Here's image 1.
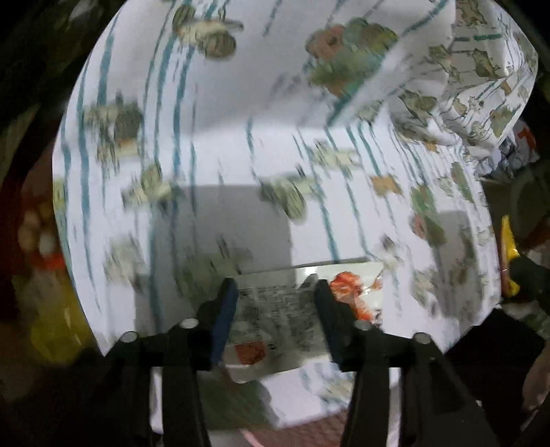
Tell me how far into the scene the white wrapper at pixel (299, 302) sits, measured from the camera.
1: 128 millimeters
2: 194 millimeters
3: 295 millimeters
1
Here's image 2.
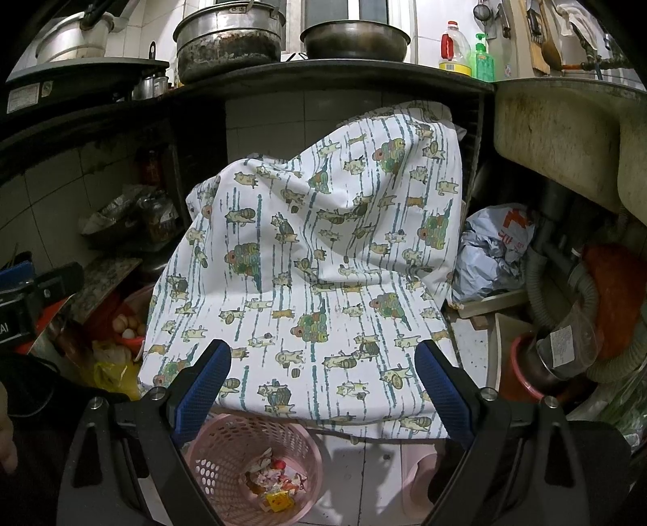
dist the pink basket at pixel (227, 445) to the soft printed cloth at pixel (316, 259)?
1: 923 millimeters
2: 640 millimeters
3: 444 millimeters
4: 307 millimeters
3
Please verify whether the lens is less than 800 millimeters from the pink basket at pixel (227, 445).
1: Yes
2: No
1
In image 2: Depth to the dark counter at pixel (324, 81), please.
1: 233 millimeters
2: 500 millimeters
2
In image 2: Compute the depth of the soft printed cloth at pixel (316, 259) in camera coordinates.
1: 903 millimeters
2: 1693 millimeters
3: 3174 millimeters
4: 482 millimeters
4
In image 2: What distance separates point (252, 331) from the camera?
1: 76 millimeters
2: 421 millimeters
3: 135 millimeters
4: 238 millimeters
2
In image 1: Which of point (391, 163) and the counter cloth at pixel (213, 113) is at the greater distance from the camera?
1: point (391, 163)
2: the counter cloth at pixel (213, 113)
1
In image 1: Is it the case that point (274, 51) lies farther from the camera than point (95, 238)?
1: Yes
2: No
2
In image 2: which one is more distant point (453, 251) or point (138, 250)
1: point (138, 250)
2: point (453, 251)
1
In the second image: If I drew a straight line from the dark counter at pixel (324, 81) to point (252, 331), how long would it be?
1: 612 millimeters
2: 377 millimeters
1
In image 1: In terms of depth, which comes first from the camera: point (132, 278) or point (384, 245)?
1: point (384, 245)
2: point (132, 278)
2
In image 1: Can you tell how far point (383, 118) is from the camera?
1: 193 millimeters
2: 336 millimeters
1
